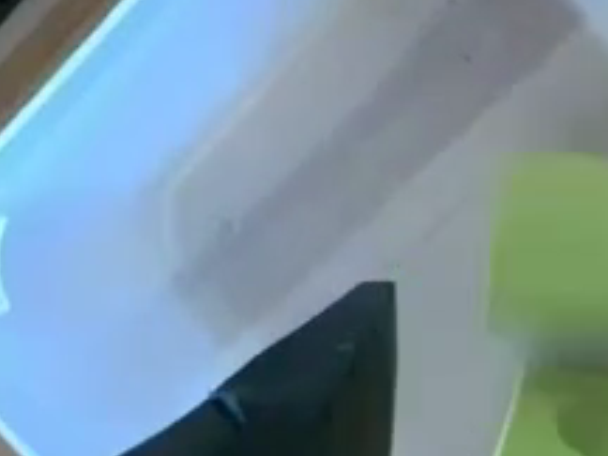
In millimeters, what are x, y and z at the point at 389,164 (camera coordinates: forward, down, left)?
(207, -14, -20)

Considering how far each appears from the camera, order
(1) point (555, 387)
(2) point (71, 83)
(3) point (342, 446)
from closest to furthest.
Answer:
1. (3) point (342, 446)
2. (2) point (71, 83)
3. (1) point (555, 387)

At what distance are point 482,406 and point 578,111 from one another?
0.234ft

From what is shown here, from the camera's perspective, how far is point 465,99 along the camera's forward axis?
0.199m

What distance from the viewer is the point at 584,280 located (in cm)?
15.5

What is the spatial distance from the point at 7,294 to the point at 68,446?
0.032m

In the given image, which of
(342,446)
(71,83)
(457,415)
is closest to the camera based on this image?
(342,446)

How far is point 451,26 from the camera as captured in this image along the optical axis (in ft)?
0.645

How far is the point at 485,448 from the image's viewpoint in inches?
8.27

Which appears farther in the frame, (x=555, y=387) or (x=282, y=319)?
(x=282, y=319)

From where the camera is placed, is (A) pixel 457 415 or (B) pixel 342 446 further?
(A) pixel 457 415

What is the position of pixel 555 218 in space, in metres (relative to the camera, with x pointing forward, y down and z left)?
(0.154, -0.002, -0.043)

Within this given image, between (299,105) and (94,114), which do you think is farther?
(299,105)

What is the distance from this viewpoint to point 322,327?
9.3 cm

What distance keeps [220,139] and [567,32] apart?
0.084 meters

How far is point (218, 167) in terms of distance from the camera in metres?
0.220

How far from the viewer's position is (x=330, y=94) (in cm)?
20.9

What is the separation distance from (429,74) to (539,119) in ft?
0.087

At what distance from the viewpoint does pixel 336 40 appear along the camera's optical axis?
0.676 feet

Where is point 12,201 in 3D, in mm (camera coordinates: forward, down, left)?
(178, -5, 52)

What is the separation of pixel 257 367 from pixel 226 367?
14.6 centimetres

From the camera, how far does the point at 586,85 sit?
18.9 cm

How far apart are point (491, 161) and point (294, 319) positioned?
60 mm
